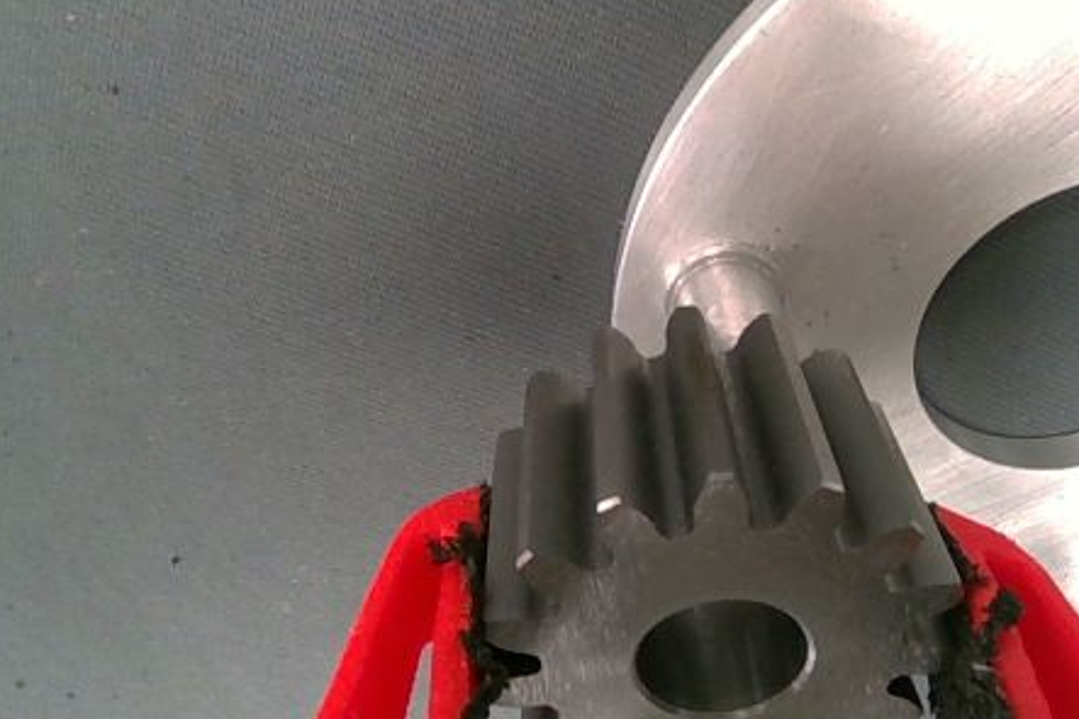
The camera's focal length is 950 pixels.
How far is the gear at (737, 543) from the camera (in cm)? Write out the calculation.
Real size ≈ 3.6 cm
Edge pixels: (484, 615), (918, 493)
Size in the image = √((918 - 484)² + (615 - 493)²) = 451 px
Distance from the camera = focal length · real size / size in the image = 950 · 3.6 / 451 = 7.6 cm
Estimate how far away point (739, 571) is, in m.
0.074
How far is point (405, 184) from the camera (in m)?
0.125
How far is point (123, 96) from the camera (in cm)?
11.8
